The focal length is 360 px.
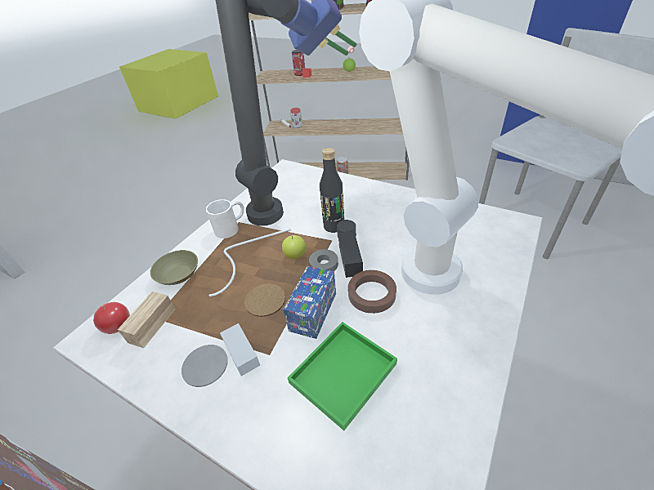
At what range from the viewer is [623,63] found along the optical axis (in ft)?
4.866

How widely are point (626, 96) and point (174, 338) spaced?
0.841m

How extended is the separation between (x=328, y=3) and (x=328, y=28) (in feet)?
0.169

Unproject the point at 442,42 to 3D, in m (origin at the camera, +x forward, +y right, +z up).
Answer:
(0.518, 0.165, 0.288)

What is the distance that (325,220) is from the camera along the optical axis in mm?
982

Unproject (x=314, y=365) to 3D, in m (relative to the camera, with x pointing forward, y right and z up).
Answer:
(0.705, -0.025, -0.233)

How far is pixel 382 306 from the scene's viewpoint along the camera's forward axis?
2.556 ft

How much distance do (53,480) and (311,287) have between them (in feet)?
2.067

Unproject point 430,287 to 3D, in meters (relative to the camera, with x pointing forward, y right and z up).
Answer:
(0.798, 0.227, -0.094)

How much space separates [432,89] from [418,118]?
4.9 cm

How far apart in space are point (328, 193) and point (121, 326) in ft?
1.792

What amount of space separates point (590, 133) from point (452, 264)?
427 millimetres

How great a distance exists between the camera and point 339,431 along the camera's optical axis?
2.013 feet

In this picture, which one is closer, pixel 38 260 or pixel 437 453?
pixel 437 453

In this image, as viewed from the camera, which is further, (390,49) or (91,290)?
(91,290)

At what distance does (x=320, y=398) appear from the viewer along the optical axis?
656mm

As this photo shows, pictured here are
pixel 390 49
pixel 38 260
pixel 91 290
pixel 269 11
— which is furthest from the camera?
pixel 38 260

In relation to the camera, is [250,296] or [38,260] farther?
[38,260]

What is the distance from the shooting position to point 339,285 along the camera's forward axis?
856mm

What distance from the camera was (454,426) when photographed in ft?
1.988

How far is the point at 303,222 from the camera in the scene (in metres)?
1.044

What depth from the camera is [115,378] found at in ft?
2.358

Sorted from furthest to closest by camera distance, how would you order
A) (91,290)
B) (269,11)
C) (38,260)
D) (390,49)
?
(38,260)
(91,290)
(269,11)
(390,49)
